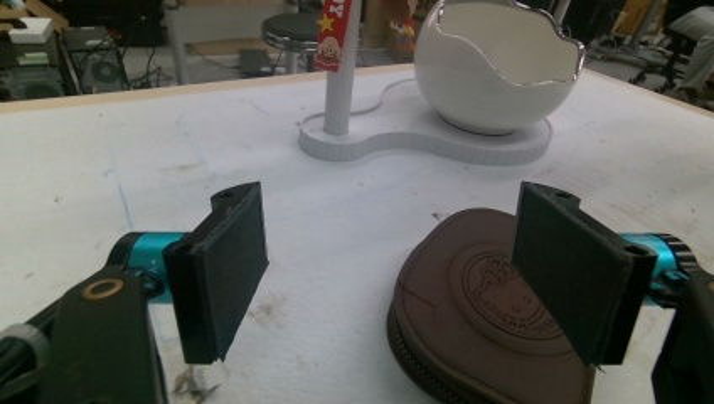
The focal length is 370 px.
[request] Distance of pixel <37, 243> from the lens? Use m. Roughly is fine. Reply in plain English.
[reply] From the viewpoint of this photo, pixel <37, 243> is 0.19 meters away.
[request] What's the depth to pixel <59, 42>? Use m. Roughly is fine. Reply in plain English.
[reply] The camera sees pixel <59, 42> at a depth of 1.27 meters.
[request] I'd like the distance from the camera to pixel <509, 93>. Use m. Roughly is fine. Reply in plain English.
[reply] Pixel <509, 93> sits 0.27 meters from the camera.
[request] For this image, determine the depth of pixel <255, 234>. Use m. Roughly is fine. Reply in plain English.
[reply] Pixel <255, 234> lies at roughly 0.09 meters from the camera.
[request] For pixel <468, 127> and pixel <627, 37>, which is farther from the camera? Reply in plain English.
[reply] Comparing pixel <627, 37> and pixel <468, 127>, the more distant object is pixel <627, 37>.
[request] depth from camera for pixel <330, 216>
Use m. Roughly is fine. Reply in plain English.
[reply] Seen from the camera, pixel <330, 216> lies at a depth of 0.23 meters.
